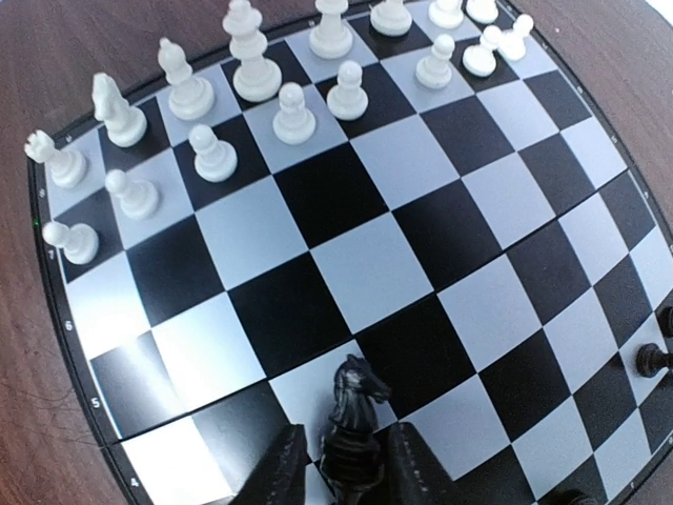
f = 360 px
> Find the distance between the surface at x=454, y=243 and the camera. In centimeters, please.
12.3 cm
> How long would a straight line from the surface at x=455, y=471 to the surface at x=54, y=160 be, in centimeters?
19.3 cm
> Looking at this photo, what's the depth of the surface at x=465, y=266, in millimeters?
121 mm
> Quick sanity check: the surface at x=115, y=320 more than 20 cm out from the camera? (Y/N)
N
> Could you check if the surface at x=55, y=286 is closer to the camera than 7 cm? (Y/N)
N
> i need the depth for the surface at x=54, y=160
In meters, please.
0.109 m
